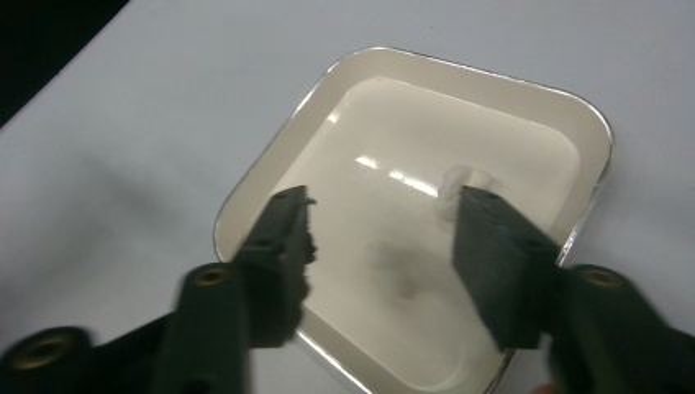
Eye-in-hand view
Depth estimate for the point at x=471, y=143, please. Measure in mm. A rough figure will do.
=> 179
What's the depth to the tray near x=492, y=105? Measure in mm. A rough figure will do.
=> 181
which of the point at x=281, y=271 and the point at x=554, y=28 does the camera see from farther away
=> point at x=554, y=28
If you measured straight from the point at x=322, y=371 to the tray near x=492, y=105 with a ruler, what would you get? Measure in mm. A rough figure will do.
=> 152
